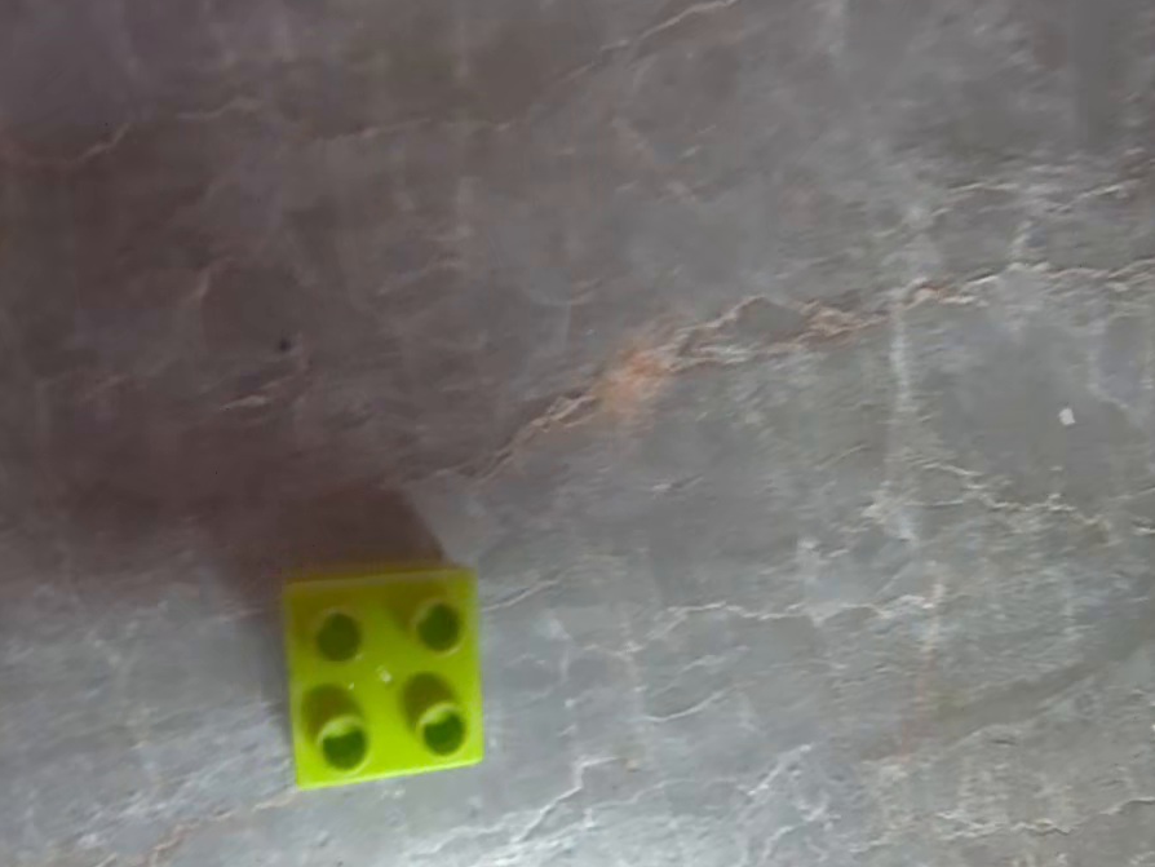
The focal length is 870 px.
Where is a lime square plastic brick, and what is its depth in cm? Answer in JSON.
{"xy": [380, 629], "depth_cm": 14.0}
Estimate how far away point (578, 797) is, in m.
0.174
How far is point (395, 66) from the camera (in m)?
0.153
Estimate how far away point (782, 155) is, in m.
0.174
